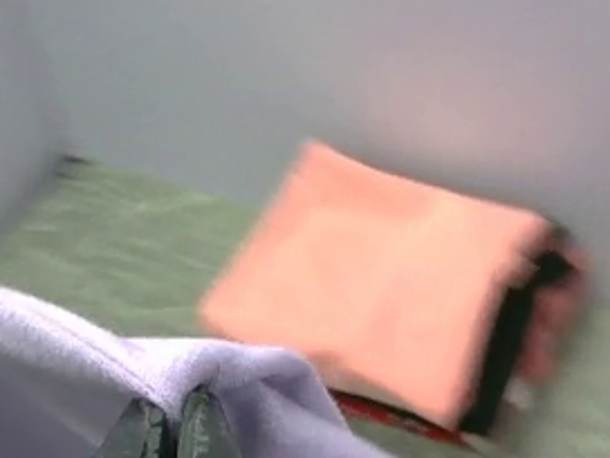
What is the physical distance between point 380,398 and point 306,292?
4.89 inches

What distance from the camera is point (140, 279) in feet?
3.181

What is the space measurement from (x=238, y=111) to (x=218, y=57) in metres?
0.064

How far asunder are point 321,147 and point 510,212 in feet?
0.613

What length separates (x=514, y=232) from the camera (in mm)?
758

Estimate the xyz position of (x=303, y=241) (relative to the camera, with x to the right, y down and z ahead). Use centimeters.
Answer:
(-0.2, 1.2, 82.1)

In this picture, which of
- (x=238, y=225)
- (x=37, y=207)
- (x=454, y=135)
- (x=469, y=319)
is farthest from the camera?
(x=37, y=207)

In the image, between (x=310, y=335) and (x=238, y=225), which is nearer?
(x=310, y=335)

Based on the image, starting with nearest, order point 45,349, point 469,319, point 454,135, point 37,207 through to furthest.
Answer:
1. point 45,349
2. point 469,319
3. point 454,135
4. point 37,207

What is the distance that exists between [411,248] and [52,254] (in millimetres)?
454

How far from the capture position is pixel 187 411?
0.419 ft

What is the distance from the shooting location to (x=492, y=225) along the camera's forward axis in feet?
2.543

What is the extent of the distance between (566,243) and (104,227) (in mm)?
521

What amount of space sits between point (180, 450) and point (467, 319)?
23.98 inches

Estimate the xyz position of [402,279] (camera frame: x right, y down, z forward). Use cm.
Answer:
(8.1, 4.4, 75.7)

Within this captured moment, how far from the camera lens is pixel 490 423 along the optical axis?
2.330 ft

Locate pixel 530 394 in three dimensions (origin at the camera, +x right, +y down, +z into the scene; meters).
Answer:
(0.199, 0.148, 0.800)

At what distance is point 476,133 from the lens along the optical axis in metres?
0.797

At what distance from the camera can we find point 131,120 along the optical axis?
1.037 m

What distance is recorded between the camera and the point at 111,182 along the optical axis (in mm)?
1104

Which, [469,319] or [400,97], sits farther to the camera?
[400,97]

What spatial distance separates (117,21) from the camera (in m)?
0.936
